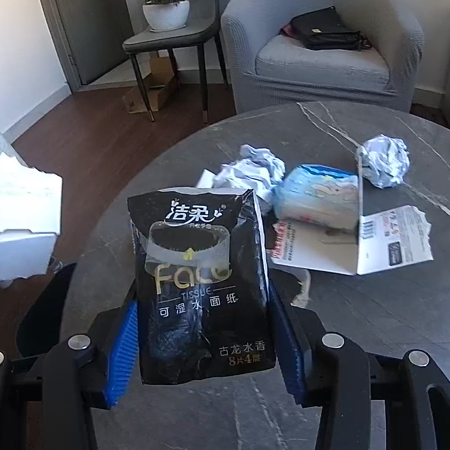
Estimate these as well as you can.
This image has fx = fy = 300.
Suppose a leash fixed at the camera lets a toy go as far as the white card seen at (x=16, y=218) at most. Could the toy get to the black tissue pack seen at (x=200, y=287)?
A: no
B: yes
B: yes
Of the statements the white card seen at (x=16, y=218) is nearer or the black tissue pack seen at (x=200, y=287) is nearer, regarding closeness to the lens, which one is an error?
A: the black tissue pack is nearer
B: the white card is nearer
B: the white card is nearer
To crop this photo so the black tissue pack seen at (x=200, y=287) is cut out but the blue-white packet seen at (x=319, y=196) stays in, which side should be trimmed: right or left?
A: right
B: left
B: left
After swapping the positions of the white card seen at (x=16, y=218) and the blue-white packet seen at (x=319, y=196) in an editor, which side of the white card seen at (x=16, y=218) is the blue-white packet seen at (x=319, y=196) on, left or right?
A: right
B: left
B: left
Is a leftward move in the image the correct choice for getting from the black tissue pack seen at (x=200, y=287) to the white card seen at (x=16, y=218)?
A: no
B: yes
B: yes
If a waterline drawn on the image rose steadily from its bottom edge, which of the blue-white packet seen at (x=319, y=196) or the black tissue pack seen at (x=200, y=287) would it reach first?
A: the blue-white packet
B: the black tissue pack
B: the black tissue pack
